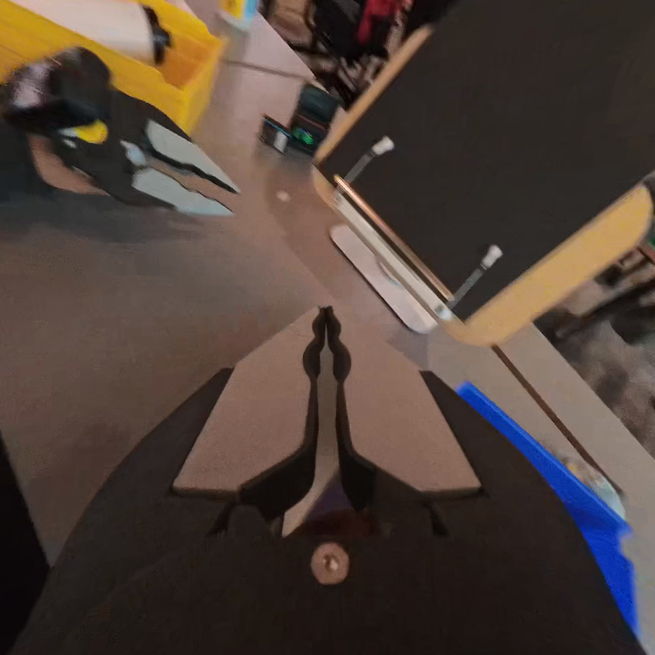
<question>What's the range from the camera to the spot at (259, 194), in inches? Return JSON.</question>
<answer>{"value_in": 20.1}</answer>
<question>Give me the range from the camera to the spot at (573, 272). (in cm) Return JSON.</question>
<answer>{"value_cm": 35.4}</answer>
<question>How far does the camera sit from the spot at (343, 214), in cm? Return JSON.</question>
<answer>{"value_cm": 41.8}</answer>
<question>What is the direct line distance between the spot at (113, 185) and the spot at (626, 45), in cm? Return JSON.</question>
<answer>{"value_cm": 51.9}</answer>
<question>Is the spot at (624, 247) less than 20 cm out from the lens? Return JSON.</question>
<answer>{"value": false}</answer>
